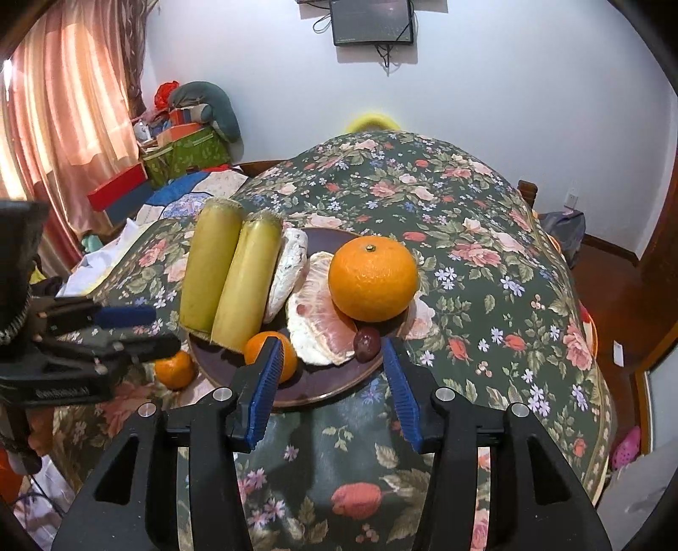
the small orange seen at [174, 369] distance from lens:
16.6 centimeters
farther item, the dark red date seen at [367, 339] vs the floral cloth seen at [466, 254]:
The floral cloth
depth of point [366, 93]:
111.2 centimeters
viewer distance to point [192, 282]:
17.9 centimeters
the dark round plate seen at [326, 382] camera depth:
16.7 centimeters
